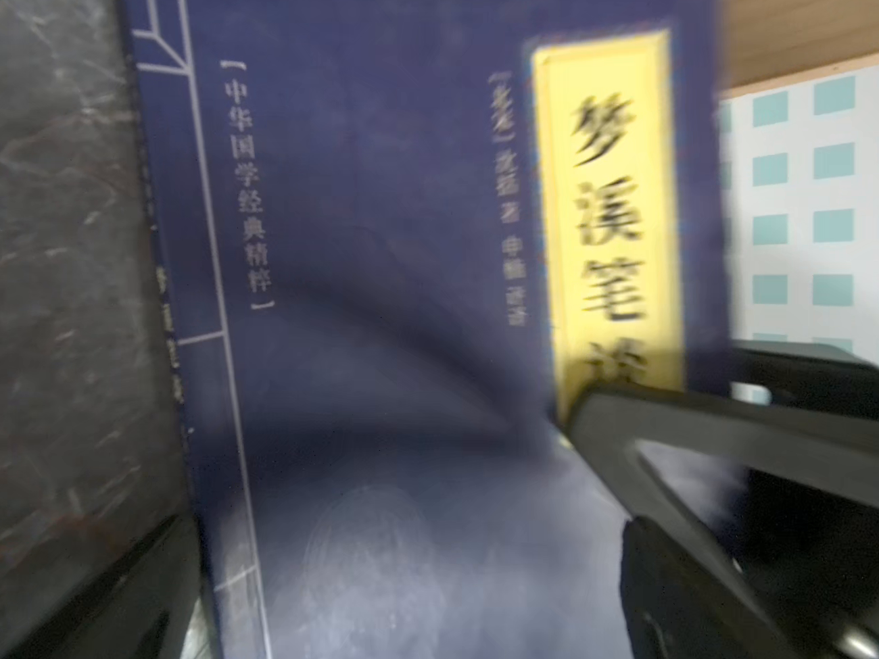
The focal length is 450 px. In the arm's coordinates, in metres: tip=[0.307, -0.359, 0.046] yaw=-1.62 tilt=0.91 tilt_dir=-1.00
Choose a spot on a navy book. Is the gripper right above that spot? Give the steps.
Navy book: pixel (435, 190)
Going straight down, the gripper lands at: (341, 515)
Offset right in the image ≈ 0.019 m
Offset up in the image ≈ 0.074 m
Image right, in the arm's axes = (cos(yaw), sin(yaw)) = (cos(-1.62), sin(-1.62)) = (-0.049, -0.999)
Image up, in the arm's axes = (-sin(yaw), cos(yaw)) = (0.999, -0.049)
Move = offset right × image right + offset up × image up = 0.019 × (-0.049, -0.999) + 0.074 × (0.999, -0.049) = (0.073, -0.023) m
Target = tip + move = (0.307, -0.359) + (0.073, -0.023) = (0.380, -0.382) m
Distance to move = √(0.073² + (-0.023)²) = 0.077 m
Lined up (within 0.02 m)? 0.077 ≥ 0.02, so no
